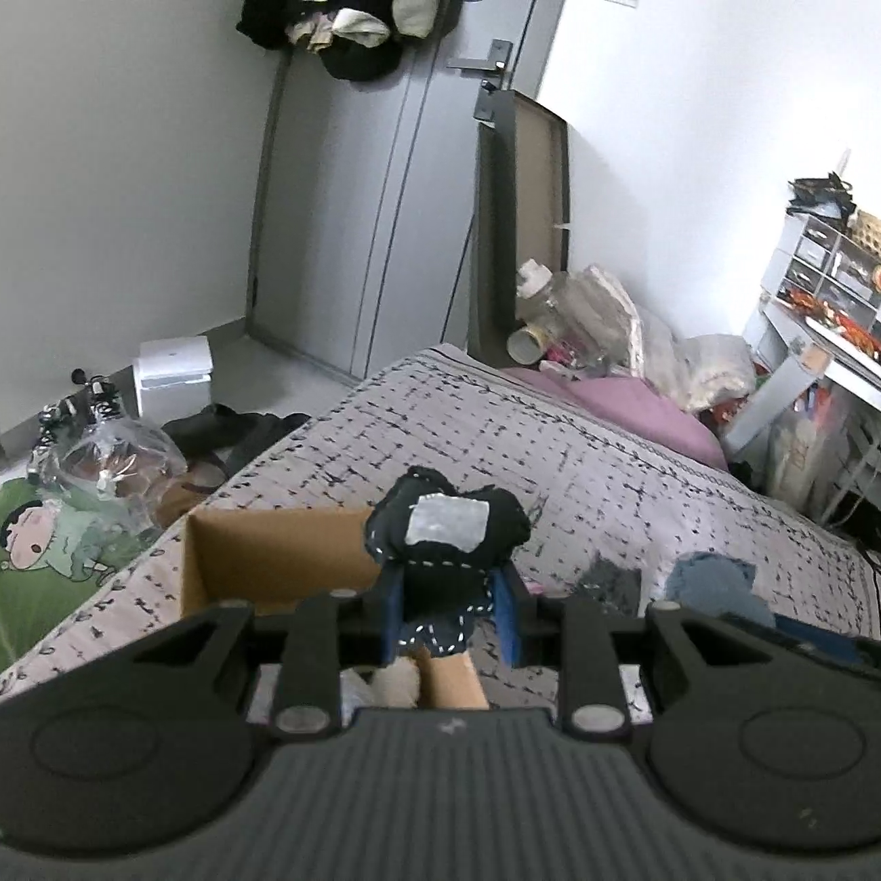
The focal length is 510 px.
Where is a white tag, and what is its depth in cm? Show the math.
Pixel: (443, 518)
Edges: (411, 516), (486, 527)
Apparent span = √((486 − 411)² + (527 − 516)²) = 76 px
Actual span ≈ 2.3 cm
Distance from the camera = focal length × actual span / apparent span = 510 × 2.3 / 76 = 15.4 cm
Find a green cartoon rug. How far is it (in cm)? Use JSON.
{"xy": [29, 561], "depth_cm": 72.7}
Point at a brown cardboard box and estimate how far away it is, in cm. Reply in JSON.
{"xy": [289, 555], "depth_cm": 32.7}
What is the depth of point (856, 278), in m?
0.68
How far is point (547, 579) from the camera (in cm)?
44.3
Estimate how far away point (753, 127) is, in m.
0.74
